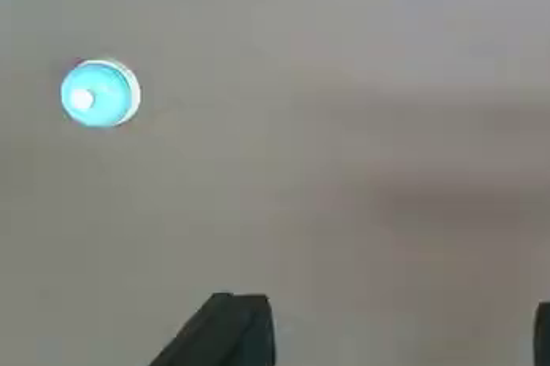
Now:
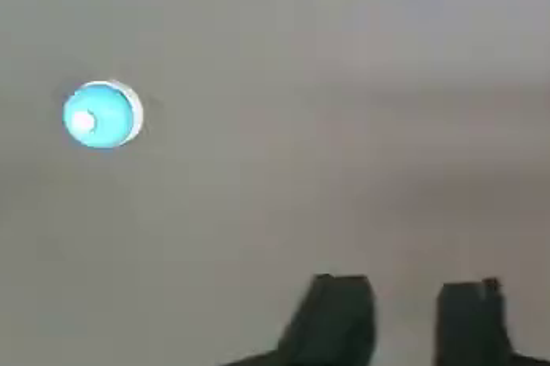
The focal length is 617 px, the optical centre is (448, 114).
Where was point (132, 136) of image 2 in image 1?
[129, 117]
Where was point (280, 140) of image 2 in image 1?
[277, 127]
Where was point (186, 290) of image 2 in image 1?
[175, 273]
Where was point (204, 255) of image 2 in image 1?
[194, 238]
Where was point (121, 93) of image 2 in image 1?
[120, 73]
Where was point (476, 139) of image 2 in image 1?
[469, 132]
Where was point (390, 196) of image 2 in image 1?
[382, 185]
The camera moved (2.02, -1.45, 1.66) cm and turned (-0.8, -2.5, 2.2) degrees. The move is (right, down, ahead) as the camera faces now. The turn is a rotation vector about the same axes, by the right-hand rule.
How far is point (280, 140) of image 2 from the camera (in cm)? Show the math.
Match in image 1: (277, 127)
Lens distortion: small
With the camera's turn undone = (277, 127) rotated by (0.8, 2.5, -2.2) degrees = (306, 124)
Shift in x = 306 - 280 = 26 px
Pixels from centre = 306 - 448 = -142 px
Depth = (focal length * move right - pixels from centre * move ahead) / shift = (617 * 2.02 - (-142) * 1.66) / 26 = (1246.34 - (-235.72)) / 26 = 1482.06 / 26 = 57.0 cm
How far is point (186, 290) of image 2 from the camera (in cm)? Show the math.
Match in image 1: (175, 273)
Lens distortion: small
With the camera's turn undone = (175, 273) rotated by (0.8, 2.5, -2.2) degrees = (213, 271)
Shift in x = 213 - 186 = 27 px
Pixels from centre = 213 - 448 = -235 px
Depth = (focal length * move right - pixels from centre * move ahead) / shift = (617 * 2.02 - (-235) * 1.66) / 27 = (1246.34 - (-390.1)) / 27 = 1636.44 / 27 = 60.6 cm
